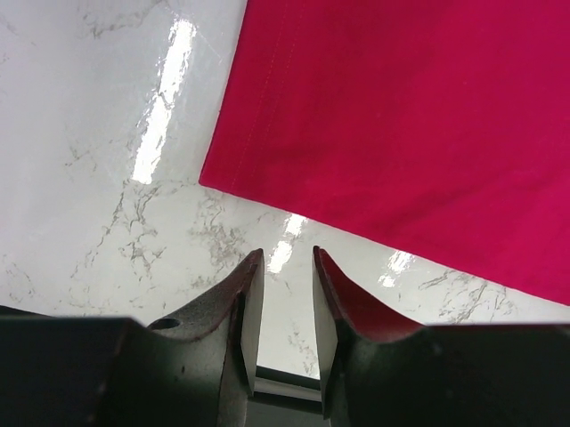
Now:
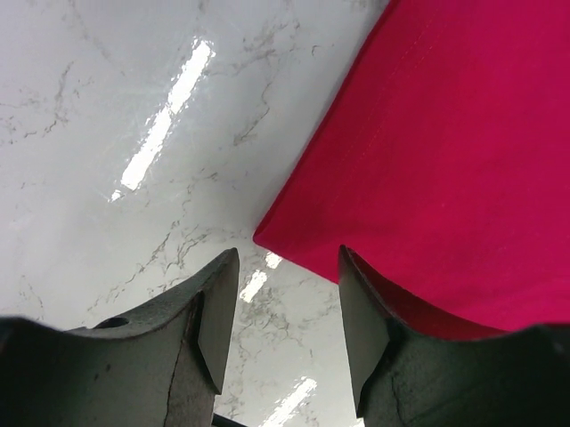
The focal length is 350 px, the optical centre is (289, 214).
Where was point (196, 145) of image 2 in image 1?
[123, 102]
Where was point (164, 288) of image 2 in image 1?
[133, 246]
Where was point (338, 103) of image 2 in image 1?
[247, 32]
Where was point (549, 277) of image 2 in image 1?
[508, 172]
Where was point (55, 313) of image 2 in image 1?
[43, 285]
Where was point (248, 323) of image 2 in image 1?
[219, 266]
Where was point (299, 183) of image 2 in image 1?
[230, 121]
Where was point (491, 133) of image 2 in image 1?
[411, 32]
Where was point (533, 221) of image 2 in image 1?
[478, 116]
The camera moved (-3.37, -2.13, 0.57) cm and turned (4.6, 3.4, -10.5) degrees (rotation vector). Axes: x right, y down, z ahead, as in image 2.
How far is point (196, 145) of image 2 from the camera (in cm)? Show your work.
Match in image 1: (123, 102)
Lens distortion: small
Corrected for the turn = (123, 102) rotated by (-4.6, -3.4, 10.5) degrees = (123, 99)
Parallax in x = 123 - 196 = -73 px
Pixels from centre = 123 - 289 = -166 px
Depth = (focal length × move right - pixels from centre × move ahead) / parallax = (350 × (-3.37) - (-166) × 0.57) / (-73) = (-1179.5 - (-94.62)) / (-73) = -1084.88 / (-73) = 14.9 cm
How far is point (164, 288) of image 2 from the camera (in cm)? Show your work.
Match in image 1: (133, 246)
Lens distortion: small
Corrected for the turn = (133, 246) rotated by (-4.6, -3.4, 10.5) degrees = (100, 244)
Parallax in x = 100 - 164 = -64 px
Pixels from centre = 100 - 289 = -189 px
Depth = (focal length × move right - pixels from centre × move ahead) / parallax = (350 × (-3.37) - (-189) × 0.57) / (-64) = (-1179.5 - (-107.73)) / (-64) = -1071.77 / (-64) = 16.7 cm
